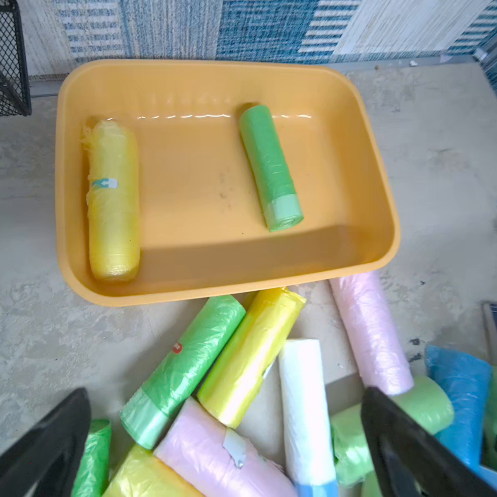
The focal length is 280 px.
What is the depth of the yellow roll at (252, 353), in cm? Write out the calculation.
Real span: about 4.4 cm
Opposite edges: (229, 340), (270, 364)
Span in pixels = sqrt((270 - 229)^2 + (364 - 340)^2) = 48 px
Distance = focal length * real span / span in pixels = 280 * 4.4 / 48 = 25.7 cm
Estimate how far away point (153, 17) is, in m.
0.344
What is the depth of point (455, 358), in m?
0.322
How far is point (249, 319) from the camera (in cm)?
28.5
